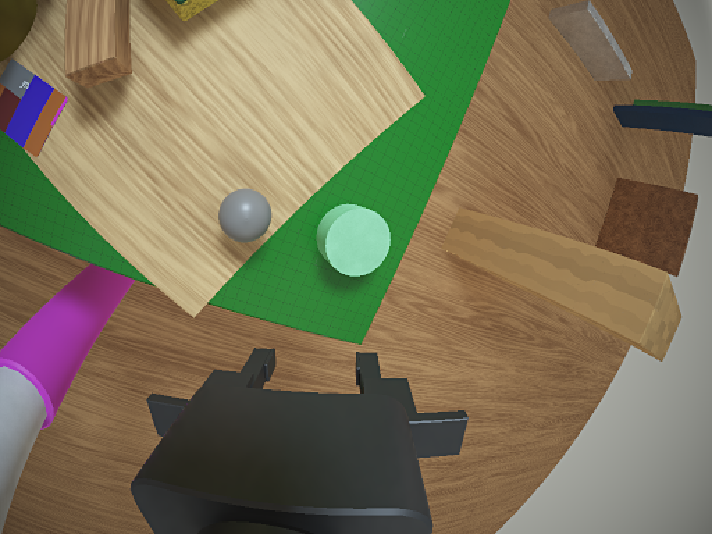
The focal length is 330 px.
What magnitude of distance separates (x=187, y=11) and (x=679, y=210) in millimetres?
2443

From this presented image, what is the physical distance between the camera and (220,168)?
232 millimetres

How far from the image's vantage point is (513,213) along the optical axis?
4.819 ft

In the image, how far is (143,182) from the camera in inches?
8.32

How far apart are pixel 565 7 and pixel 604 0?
0.910 metres

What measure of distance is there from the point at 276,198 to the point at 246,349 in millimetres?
1049

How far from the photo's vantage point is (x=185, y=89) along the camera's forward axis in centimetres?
20.2

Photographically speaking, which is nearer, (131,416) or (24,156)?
(24,156)

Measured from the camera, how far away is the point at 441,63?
0.881 ft

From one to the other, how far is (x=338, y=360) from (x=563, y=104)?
1.764 meters

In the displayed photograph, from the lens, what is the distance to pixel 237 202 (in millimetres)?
212

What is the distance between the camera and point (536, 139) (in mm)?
1397

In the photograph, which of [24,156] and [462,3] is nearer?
[24,156]

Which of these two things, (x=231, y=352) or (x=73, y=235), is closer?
(x=73, y=235)

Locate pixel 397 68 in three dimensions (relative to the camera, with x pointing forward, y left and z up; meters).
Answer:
(0.256, -0.036, 0.176)

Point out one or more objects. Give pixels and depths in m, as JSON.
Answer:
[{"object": "card", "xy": [29, 109], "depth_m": 0.149}, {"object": "ball", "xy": [245, 214], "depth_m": 0.213}, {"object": "block", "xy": [98, 41], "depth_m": 0.131}, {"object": "cylinder", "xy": [353, 239], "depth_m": 0.261}]

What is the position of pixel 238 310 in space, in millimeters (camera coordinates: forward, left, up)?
(271, 101, -38)

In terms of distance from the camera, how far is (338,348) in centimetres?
132.2
